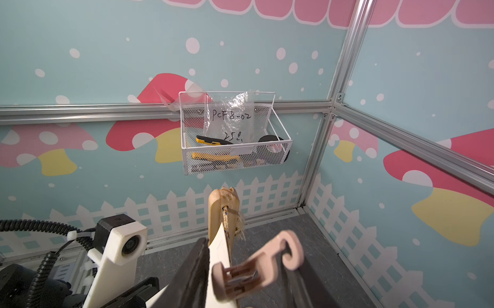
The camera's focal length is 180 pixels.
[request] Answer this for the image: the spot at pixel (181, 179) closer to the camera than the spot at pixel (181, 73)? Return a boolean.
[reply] False
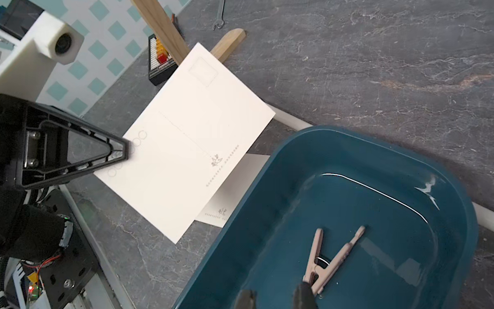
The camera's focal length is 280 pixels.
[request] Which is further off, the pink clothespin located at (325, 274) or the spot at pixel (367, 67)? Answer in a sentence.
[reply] The spot at pixel (367, 67) is further away.
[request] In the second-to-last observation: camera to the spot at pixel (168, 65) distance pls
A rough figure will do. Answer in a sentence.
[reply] It's about 404 millimeters away.
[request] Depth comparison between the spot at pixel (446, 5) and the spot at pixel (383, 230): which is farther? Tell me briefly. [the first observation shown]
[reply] The spot at pixel (383, 230), by depth.
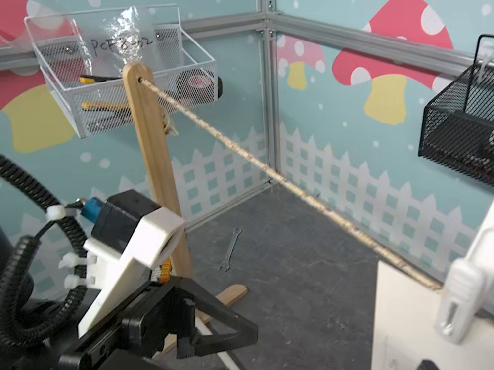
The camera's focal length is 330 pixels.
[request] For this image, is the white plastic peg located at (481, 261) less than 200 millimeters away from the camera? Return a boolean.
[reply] True
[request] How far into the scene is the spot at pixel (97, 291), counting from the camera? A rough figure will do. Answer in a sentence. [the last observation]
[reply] The depth is 274 millimeters.
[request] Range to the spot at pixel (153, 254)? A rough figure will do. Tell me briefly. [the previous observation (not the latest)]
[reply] Somewhere near 356 millimeters.
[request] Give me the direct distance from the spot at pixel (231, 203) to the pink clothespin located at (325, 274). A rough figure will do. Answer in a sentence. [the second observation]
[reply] My estimate is 137 millimeters.
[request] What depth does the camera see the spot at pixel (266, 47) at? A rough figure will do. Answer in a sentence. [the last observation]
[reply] The spot at pixel (266, 47) sits about 883 millimeters away.
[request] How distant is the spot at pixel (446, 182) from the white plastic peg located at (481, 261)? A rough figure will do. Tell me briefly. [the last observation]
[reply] roughly 581 millimeters
